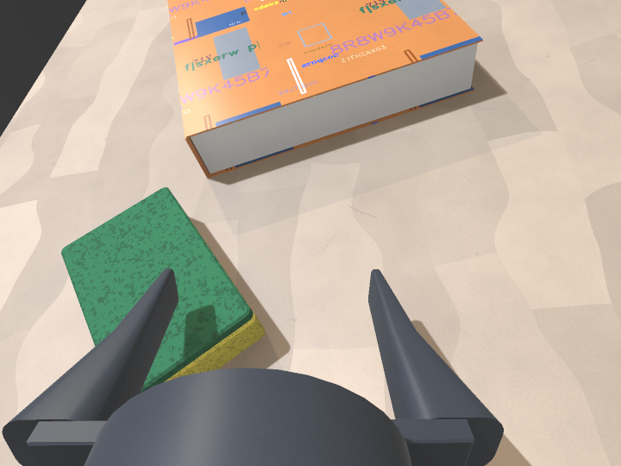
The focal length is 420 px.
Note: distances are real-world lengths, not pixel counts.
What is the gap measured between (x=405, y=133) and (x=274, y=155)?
76 mm

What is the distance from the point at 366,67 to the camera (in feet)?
0.729

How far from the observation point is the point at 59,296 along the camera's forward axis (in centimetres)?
21.3

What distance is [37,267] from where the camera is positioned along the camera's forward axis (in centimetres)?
22.7

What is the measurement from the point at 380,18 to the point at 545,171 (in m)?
0.129

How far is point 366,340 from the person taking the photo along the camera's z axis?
171mm

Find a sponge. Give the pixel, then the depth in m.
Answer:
(134, 264), 0.183 m

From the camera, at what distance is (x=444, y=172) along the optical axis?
0.701 feet

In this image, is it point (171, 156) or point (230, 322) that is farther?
point (171, 156)

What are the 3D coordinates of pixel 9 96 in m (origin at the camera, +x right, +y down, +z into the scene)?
(-0.484, -0.220, 0.668)

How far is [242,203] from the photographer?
22.7 cm

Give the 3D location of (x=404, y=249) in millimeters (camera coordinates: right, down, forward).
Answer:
(43, 8, 192)

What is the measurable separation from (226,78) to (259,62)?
22 millimetres

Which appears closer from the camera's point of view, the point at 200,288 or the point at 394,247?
the point at 200,288

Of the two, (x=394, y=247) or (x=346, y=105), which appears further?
(x=346, y=105)

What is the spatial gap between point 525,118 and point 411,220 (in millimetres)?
91

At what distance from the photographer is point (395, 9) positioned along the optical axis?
0.249m

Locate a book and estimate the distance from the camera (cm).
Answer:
(309, 70), 23.0 cm

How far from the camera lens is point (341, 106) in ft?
0.756
